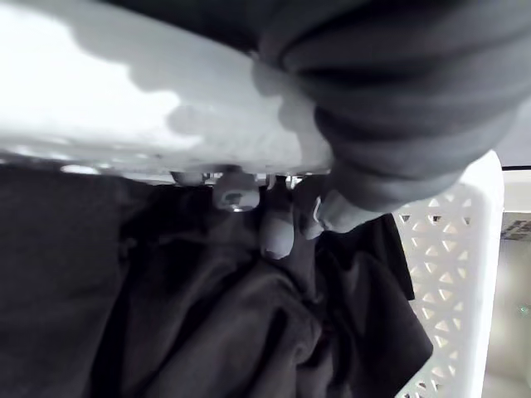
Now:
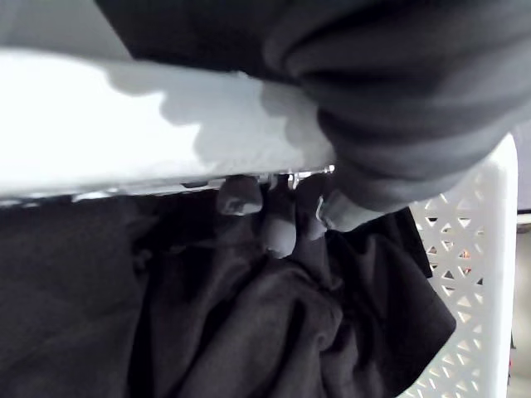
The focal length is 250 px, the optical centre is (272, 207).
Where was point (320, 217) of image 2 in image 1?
on the gripper
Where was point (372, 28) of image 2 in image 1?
on the gripper
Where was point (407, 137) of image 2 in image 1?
on the gripper
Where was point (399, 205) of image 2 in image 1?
on the gripper
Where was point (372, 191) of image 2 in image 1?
on the gripper
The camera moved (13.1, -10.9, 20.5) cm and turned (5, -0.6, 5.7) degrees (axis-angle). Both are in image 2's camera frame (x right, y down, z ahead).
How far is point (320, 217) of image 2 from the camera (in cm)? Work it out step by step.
Same point in image 1: it moves with the camera, so can't triangulate
Estimated depth ≈ 8.8 cm
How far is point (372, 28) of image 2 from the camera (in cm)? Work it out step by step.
Same point in image 1: it moves with the camera, so can't triangulate
Estimated depth ≈ 3.7 cm
